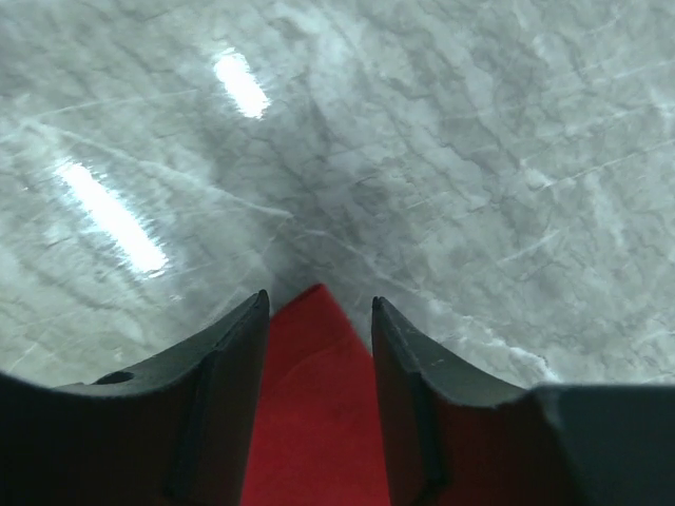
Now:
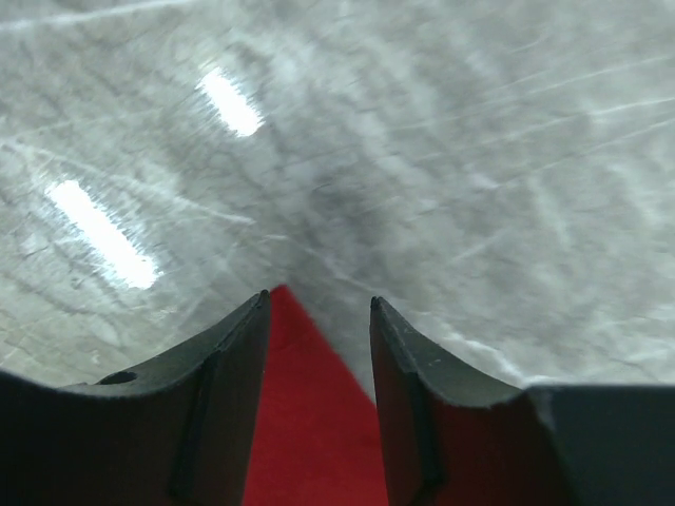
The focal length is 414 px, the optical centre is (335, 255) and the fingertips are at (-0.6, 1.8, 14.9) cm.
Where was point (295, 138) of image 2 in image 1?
[340, 126]
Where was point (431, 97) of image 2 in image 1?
[488, 84]
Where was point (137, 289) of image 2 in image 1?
[165, 284]
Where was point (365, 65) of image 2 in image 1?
[418, 47]
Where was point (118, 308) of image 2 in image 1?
[144, 304]
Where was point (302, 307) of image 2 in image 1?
[340, 308]
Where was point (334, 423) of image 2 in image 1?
[367, 429]
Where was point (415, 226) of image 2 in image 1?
[462, 224]
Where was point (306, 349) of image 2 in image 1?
[344, 352]
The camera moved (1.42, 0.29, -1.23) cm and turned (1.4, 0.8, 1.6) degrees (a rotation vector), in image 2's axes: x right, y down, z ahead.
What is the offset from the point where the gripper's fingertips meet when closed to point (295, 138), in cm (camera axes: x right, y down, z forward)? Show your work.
In image 1: (340, 126)
Lens distortion: small
With the camera's turn undone = (340, 126) rotated by (-1.4, -0.8, -1.6) degrees = (331, 137)
Parallax in x = 331 - 295 = 36 px
Pixels from centre = 331 - 335 = -4 px
Depth = (focal length * move right - pixels from centre * move ahead) / parallax = (414 * 1.42 - (-4) * (-1.23)) / 36 = (587.88 - 4.92) / 36 = 582.96 / 36 = 16.2 cm
Right of the camera = (x - centre x) * depth / focal length = (295 - 335) * 16.2 / 414 = -1.6 cm
Down from the camera = (y - centre y) * depth / focal length = (138 - 255) * 16.2 / 414 = -4.6 cm
Offset = (right, down, depth) - fingertips = (-1.6, -4.6, 16.2) - (-0.6, 1.8, 14.9) = (-1.0, -6.4, 1.3) cm
If I closed now, would that point be between the fingertips? no
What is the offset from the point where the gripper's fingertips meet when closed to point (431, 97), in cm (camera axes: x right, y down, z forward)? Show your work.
In image 1: (488, 84)
Lens distortion: small
With the camera's turn undone = (488, 84) rotated by (-1.4, -0.8, -1.6) degrees = (475, 92)
Parallax in x = 475 - 431 = 44 px
Pixels from centre = 475 - 335 = 140 px
Depth = (focal length * move right - pixels from centre * move ahead) / parallax = (414 * 1.42 - 140 * (-1.23)) / 44 = (587.88 - (-172.2)) / 44 = 760.08 / 44 = 17.3 cm
Right of the camera = (x - centre x) * depth / focal length = (431 - 335) * 17.3 / 414 = 4.0 cm
Down from the camera = (y - centre y) * depth / focal length = (97 - 255) * 17.3 / 414 = -6.6 cm
Offset = (right, down, depth) - fingertips = (4.0, -6.6, 17.3) - (-0.6, 1.8, 14.9) = (4.6, -8.4, 2.4) cm
If I closed now, would that point be between the fingertips? no
